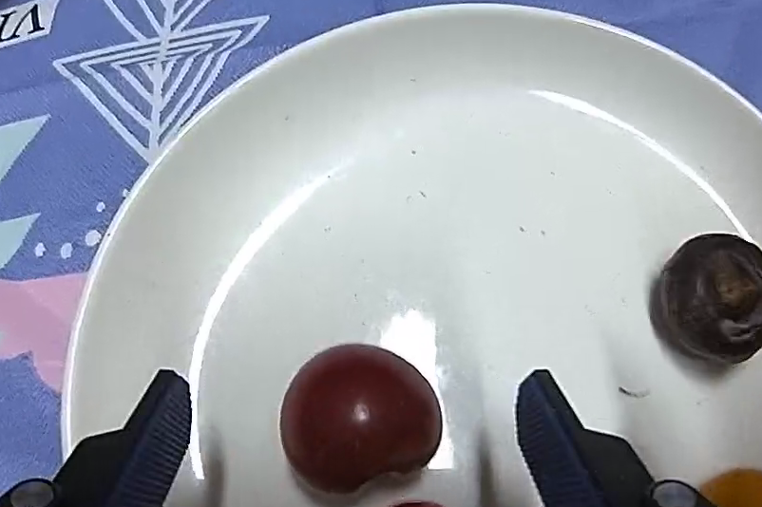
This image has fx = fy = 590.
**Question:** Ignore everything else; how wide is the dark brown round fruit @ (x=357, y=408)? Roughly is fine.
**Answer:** About 4 cm.

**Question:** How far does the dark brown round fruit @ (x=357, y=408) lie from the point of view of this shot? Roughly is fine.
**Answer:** About 13 cm.

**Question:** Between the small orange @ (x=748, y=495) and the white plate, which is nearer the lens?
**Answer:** The small orange.

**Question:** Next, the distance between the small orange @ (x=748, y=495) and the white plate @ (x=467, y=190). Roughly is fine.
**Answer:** About 13 cm.

